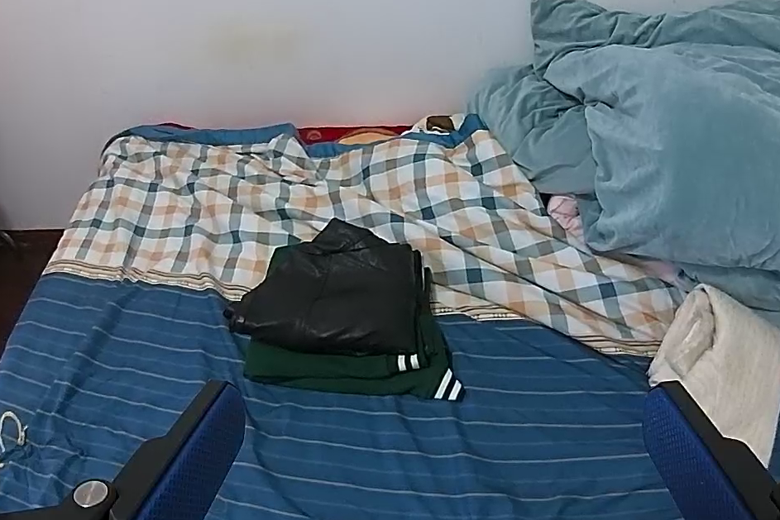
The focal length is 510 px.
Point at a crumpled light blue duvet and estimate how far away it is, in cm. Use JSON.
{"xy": [720, 153], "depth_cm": 82.3}
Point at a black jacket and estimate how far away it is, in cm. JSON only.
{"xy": [335, 298], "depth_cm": 91.0}
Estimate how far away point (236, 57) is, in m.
1.272
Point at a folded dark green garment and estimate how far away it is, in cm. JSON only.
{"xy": [356, 372], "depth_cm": 92.1}
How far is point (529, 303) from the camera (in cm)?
108.9
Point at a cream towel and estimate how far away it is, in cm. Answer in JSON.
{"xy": [728, 368], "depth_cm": 87.5}
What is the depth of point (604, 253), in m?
1.156
